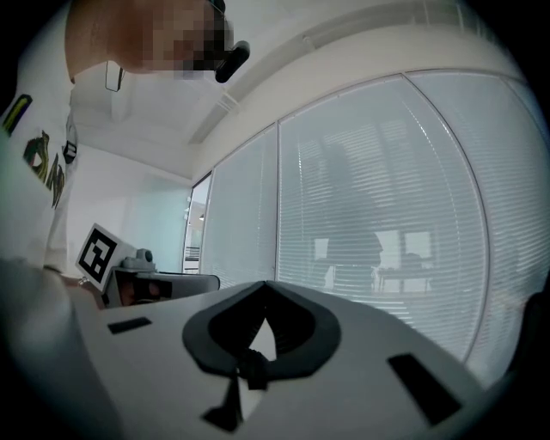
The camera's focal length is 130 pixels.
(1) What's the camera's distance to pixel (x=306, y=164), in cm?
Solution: 81.2 cm
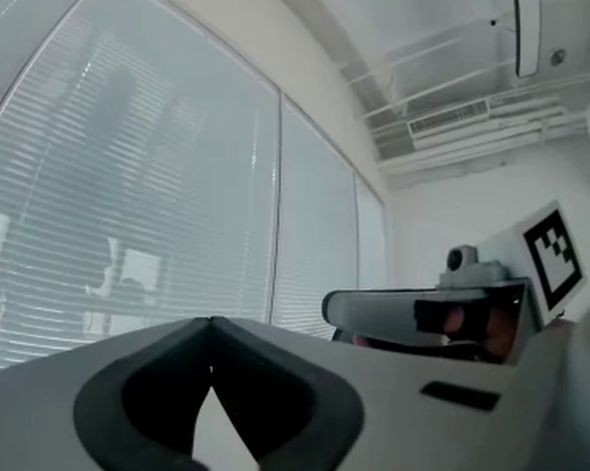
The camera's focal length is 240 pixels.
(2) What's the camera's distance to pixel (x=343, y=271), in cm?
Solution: 177.1 cm
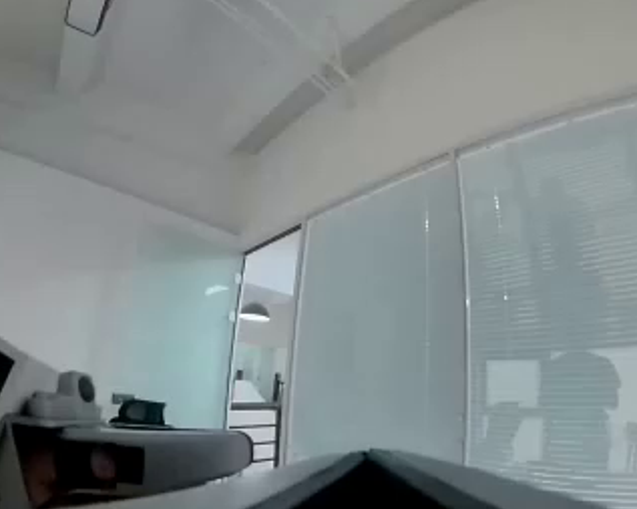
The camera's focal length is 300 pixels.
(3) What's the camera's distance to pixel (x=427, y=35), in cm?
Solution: 196.0 cm
